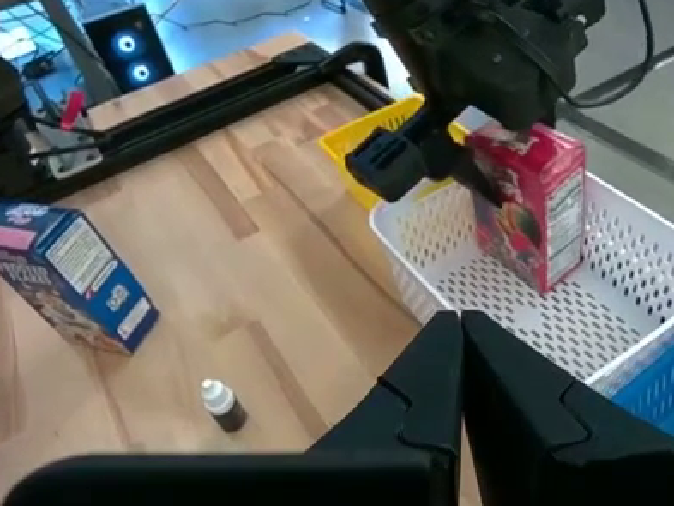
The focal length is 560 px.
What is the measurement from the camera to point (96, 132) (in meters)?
0.68

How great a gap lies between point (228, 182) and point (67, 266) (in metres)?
0.23

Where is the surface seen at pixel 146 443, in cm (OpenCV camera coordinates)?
(-12.8, 13.1, 40.6)

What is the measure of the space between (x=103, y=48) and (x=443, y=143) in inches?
84.52

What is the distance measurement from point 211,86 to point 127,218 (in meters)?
0.23

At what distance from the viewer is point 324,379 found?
40.7 cm

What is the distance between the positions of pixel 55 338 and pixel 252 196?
0.21 m

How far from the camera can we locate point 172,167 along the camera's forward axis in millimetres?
649

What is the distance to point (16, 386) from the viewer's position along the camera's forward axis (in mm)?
472

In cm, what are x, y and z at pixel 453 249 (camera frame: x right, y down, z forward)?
(9.7, -0.3, 45.3)

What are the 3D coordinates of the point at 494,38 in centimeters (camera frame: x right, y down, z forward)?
(8.5, -11.5, 28.8)

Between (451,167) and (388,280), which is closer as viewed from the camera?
(451,167)

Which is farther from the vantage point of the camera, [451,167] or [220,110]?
[220,110]

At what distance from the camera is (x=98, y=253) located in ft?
1.39

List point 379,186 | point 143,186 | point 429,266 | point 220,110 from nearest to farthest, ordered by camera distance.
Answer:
point 379,186 < point 429,266 < point 143,186 < point 220,110

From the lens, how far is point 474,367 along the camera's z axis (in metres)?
0.09

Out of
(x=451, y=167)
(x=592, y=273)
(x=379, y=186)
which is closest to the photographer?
(x=379, y=186)

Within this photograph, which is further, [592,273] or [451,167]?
[592,273]

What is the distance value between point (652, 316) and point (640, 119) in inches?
72.28

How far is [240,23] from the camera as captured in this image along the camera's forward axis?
3.19 m

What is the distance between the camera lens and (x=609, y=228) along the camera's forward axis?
1.228 ft

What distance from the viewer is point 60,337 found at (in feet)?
1.64

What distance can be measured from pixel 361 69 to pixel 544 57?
0.45 m
